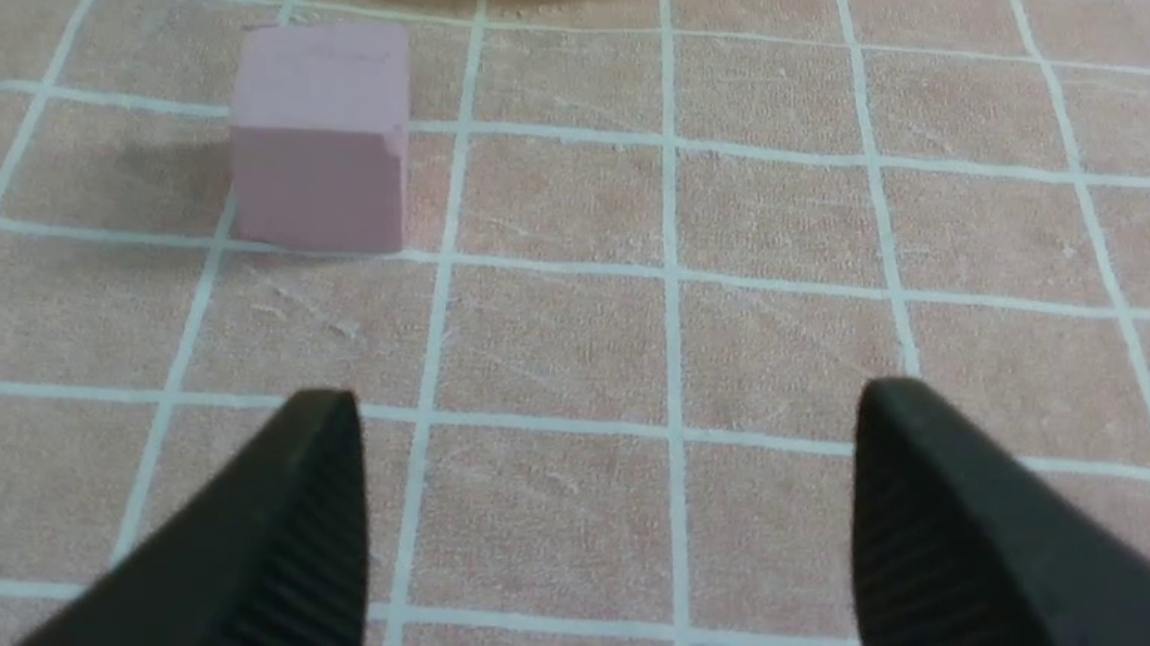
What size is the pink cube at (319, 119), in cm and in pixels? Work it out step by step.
Physical size ≈ 4.8 cm
Opposite edges: (317, 250), (322, 25)
Size in the image = sqrt((322 - 317)^2 + (250 - 25)^2) = 225 px
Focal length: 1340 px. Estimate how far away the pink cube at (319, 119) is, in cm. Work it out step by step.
Depth = focal length * physical size / size in the image = 1340 * 4.8 / 225 = 28.6 cm
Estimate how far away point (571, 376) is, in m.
0.266
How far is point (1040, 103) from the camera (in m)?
0.336
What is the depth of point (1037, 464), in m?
0.257
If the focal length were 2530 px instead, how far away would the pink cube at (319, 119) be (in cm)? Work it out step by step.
Depth = focal length * physical size / size in the image = 2530 * 4.8 / 225 = 54.0 cm
